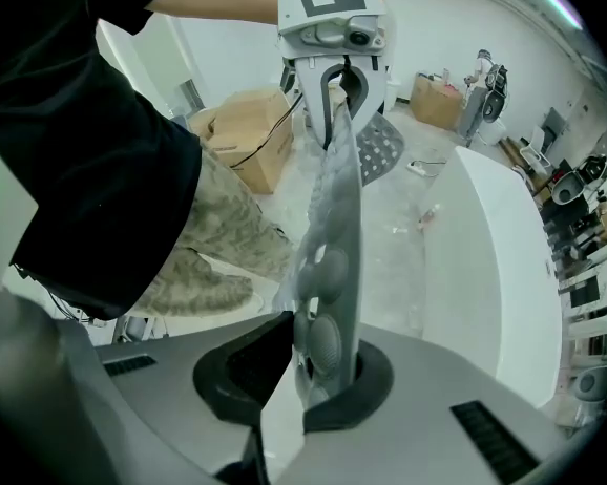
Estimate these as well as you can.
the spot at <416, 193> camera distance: 124cm
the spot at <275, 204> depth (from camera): 129cm
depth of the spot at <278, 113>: 114cm
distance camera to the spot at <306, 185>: 136cm
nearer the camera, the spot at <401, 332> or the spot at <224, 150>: the spot at <401, 332>
